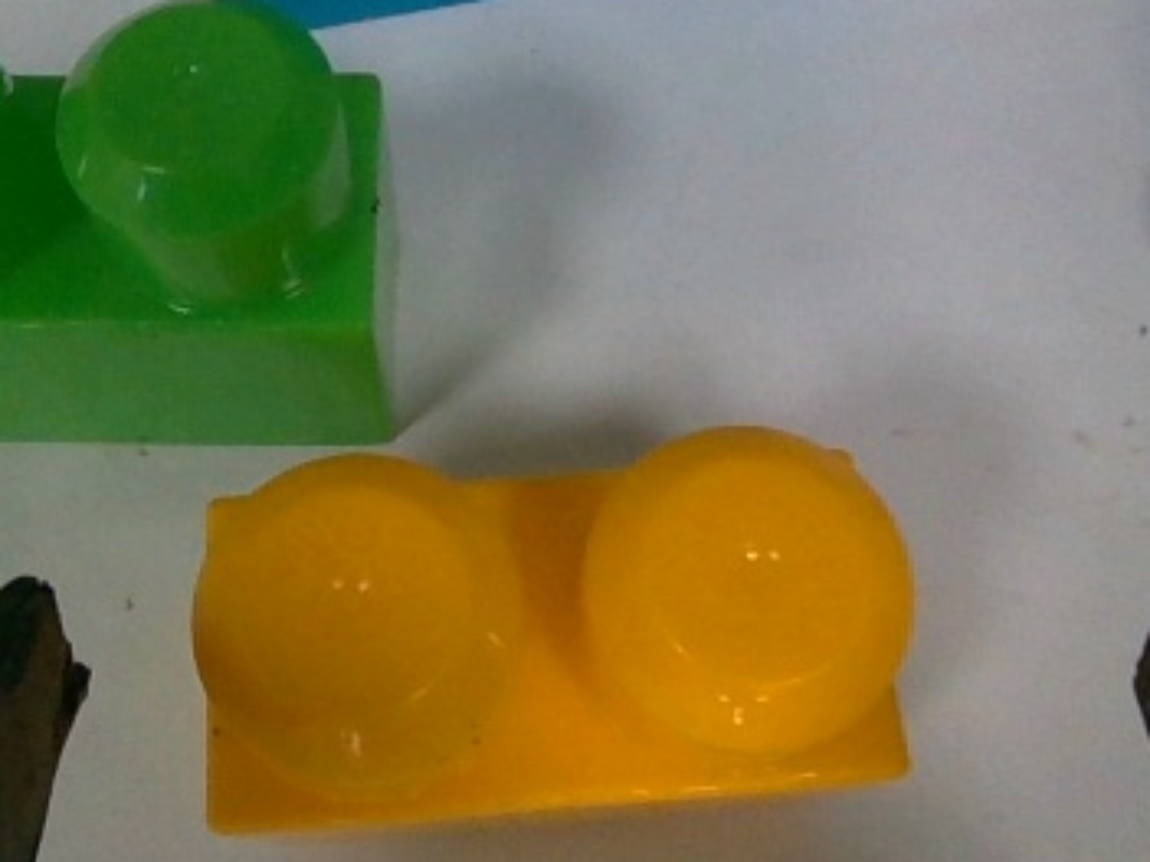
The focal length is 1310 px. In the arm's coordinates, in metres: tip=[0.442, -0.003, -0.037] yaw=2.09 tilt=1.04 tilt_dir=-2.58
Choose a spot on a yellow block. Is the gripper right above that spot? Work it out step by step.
Yellow block: pixel (552, 627)
Spot straight below the gripper: (596, 636)
Error right in the image ≈ -0.004 m
Error up in the image ≈ 0.005 m
Image right, in the arm's axes = (cos(yaw), sin(yaw)) = (cos(2.09), sin(2.09)) = (-0.496, 0.868)
Image up, in the arm's axes = (-sin(yaw), cos(yaw)) = (-0.868, -0.496)
Move = error right × image right + error up × image up = -0.004 × (-0.496, 0.868) + 0.005 × (-0.868, -0.496) = (-0.002, -0.006) m
Goal = tip + move = (0.442, -0.003) + (-0.002, -0.006) = (0.440, -0.009) m
Distance to move = √((-0.002)² + (-0.006)²) = 0.006 m
Lined up (within 0.02 m)? 0.006 < 0.02, so yes
